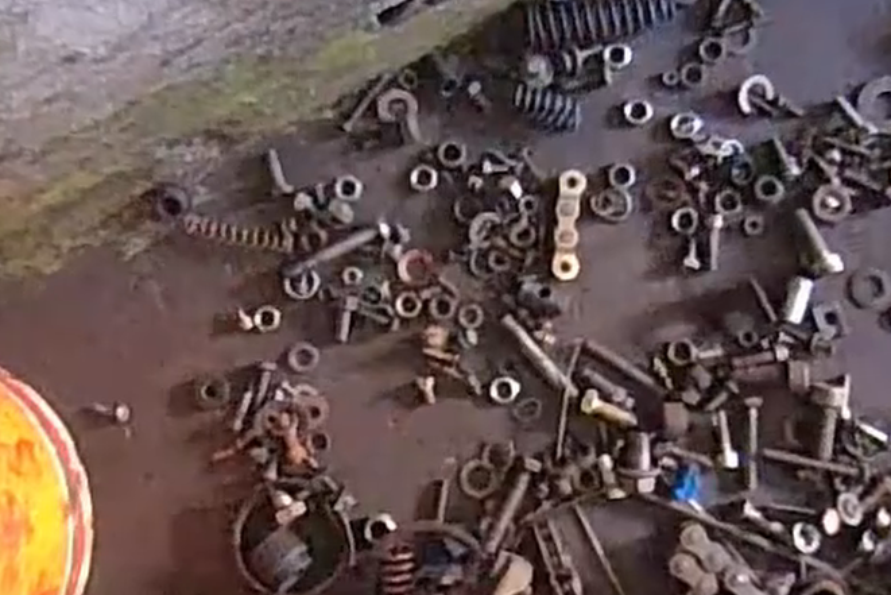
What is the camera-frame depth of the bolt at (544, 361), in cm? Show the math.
Edge pixels: (501, 317), (575, 397)
Physical size parallel to the image plane ≈ 5.0 cm
Apparent size = sqrt((575 - 501)^2 + (397 - 317)^2) = 109 px
Focal length ≈ 1020 px
Depth = focal length * physical size / apparent size = 1020 * 5.0 / 109 = 46.8 cm
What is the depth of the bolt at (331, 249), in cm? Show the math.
Edge pixels: (282, 271), (390, 228)
Physical size parallel to the image plane ≈ 5.4 cm
Apparent size = sqrt((390 - 282)^2 + (271 - 228)^2) = 116 px
Depth = focal length * physical size / apparent size = 1020 * 5.4 / 116 = 47.5 cm
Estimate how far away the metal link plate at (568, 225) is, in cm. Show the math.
Edge pixels: (572, 169), (564, 281)
Physical size parallel to the image plane ≈ 5.1 cm
Apparent size = sqrt((572 - 564)^2 + (281 - 169)^2) = 112 px
Depth = focal length * physical size / apparent size = 1020 * 5.1 / 112 = 46.4 cm
